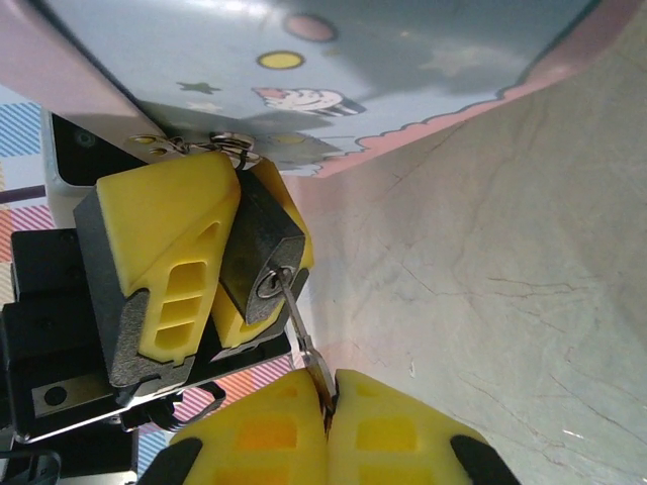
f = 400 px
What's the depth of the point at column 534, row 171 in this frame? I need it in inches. Looks like 3.9 in.
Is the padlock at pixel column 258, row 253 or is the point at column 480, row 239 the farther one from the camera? Looks like the point at column 480, row 239.
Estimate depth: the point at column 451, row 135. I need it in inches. Depth: 5.1 in.
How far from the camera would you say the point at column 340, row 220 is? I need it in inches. Estimated at 10.6 in.
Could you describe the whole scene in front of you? A gripper with yellow fingers holds a dark metal lock, while my own yellow fingers at the bottom hold a key in its keyhole. Above them is a pale blue and pink surface printed with stars, dots and a small cartoon character. A grey, veined surface with thin cracks fills the right side, and colourful striped patterns show at the left.
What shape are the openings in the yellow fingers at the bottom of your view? Roughly rectangular
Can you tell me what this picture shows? Two sets of yellow gripper fingers are shown, one holding a dark metal lock and the other gripping a key that is in it.
